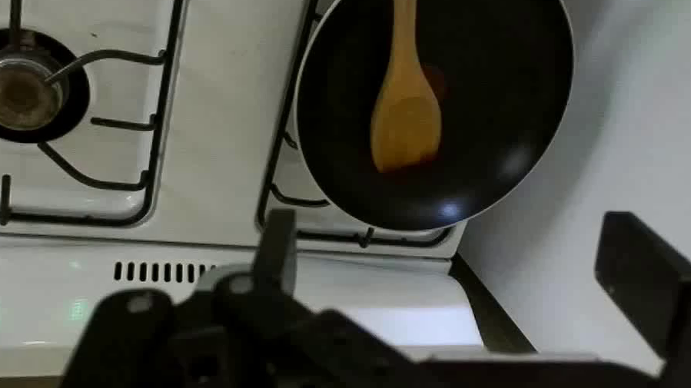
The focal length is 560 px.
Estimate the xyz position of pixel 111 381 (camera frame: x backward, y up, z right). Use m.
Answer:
(-0.088, -0.029, -0.036)

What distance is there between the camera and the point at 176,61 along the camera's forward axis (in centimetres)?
47.6

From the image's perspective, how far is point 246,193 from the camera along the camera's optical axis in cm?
55.9

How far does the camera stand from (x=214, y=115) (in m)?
0.51

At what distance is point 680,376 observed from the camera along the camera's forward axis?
0.08 metres

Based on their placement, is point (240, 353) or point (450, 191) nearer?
point (240, 353)

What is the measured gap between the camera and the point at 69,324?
49.4 cm

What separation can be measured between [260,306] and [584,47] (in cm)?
63.4

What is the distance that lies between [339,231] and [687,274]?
1.645ft

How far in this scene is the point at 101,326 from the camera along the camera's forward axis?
101 mm

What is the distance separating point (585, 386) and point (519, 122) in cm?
51.0

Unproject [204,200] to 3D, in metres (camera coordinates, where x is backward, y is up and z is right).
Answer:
(-0.548, -0.006, -0.137)

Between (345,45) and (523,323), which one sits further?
(523,323)

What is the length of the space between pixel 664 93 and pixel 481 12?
20.3cm

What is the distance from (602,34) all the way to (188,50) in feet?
1.46

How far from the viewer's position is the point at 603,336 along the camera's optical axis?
0.59 metres

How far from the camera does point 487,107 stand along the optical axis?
0.56 m

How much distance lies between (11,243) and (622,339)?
1.963 feet

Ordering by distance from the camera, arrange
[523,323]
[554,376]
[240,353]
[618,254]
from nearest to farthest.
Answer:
[554,376], [240,353], [618,254], [523,323]

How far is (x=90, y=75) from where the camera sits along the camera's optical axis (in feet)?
1.52

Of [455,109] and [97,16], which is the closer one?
[97,16]

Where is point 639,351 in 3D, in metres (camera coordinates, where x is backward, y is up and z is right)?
(-0.558, -0.152, 0.285)

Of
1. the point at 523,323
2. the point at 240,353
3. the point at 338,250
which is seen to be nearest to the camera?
the point at 240,353
